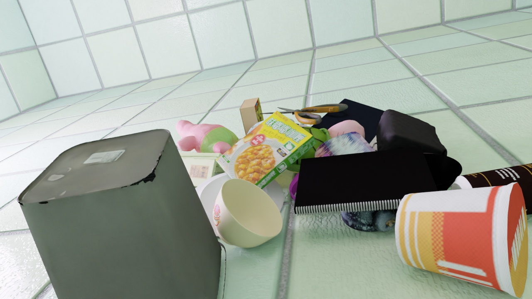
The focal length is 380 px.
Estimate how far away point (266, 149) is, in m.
0.739
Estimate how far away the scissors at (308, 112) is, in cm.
94.1
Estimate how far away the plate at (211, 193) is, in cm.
72.7
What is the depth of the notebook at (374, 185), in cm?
61.5
